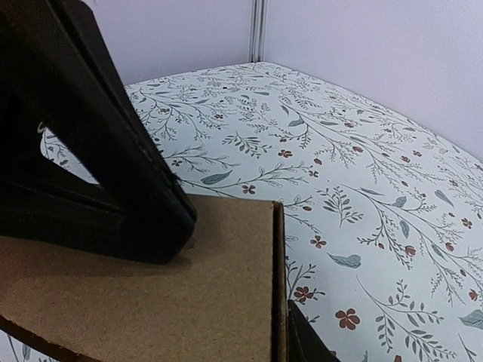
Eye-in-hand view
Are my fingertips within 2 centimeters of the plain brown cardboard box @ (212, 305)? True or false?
false

